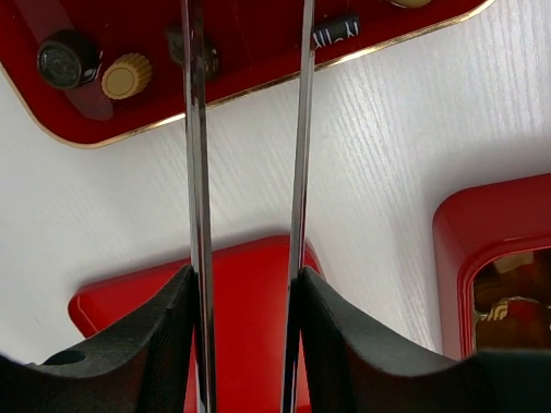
Q: Measure the straight-line distance from the point at (507, 147) to the point at (354, 222). In centimeters, please. Leave out the unit.
A: 9.1
Q: In this picture, how far from the camera is the point at (495, 277) in centimeters? Leave out the unit.
A: 23.0
Q: depth from camera for the point at (354, 222)
In centimeters, please. Leave out the unit.
A: 26.0
Q: Can you tell how far the point at (237, 129) is from the camera in centimeters? Leave out the unit.
A: 23.6
Q: 3.4 centimetres — is the point at (410, 354) closer than that to the camera?
A: nope
Q: Is the point at (30, 221) at less than 10 centimetres from the camera?
A: nope
Q: Guess how far the point at (397, 381) is from the lens. In centimeters, please. Leave out the unit.
A: 4.3
